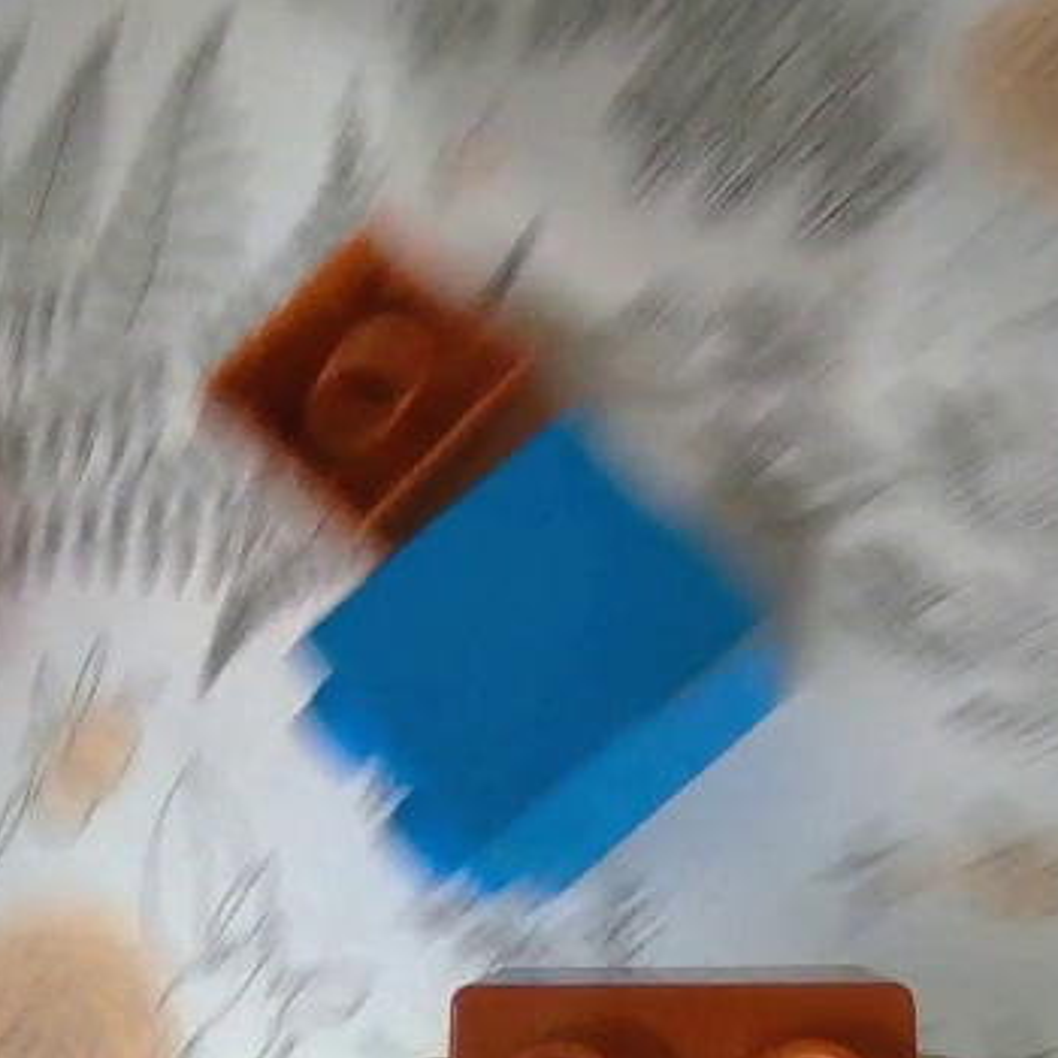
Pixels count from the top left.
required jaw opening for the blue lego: 38 mm
